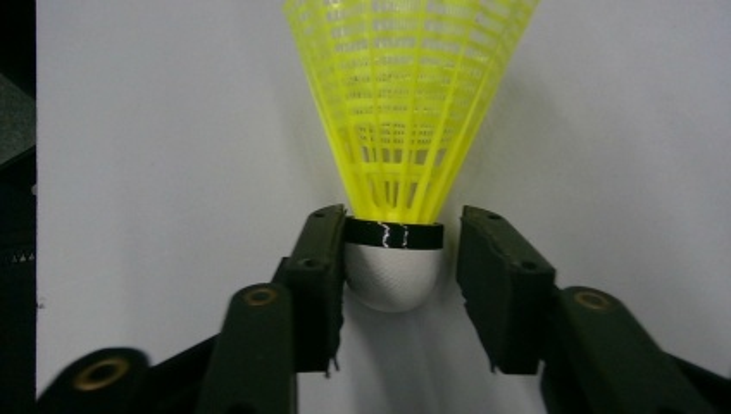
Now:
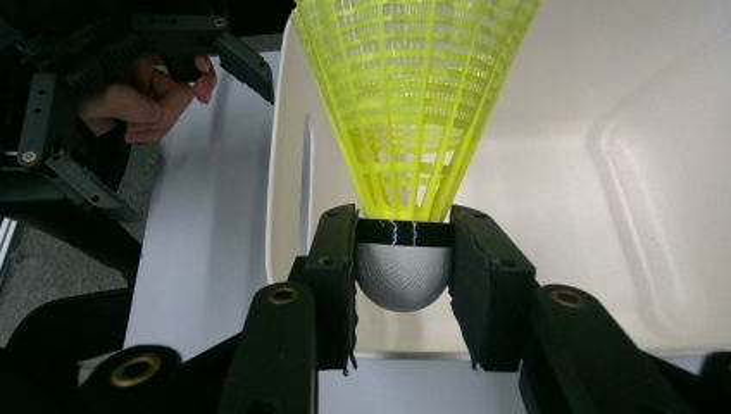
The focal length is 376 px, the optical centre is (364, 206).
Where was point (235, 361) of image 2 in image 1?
on the gripper
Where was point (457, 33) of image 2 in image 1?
moved
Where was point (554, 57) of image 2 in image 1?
out of view
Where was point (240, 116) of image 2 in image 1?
out of view
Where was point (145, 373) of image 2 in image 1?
on the gripper
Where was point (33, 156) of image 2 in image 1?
moved
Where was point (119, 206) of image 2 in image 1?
moved
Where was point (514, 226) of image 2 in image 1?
out of view
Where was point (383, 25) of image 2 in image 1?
moved
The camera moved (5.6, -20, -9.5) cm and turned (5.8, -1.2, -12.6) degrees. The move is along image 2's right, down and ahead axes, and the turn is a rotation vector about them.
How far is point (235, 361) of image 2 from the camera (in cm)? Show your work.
Match in image 1: it moves with the camera, so can't triangulate
Depth by eye ≈ 5.3 cm
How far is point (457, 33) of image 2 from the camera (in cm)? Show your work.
Match in image 1: it moved, so can't triangulate
Depth by eye ≈ 8.1 cm
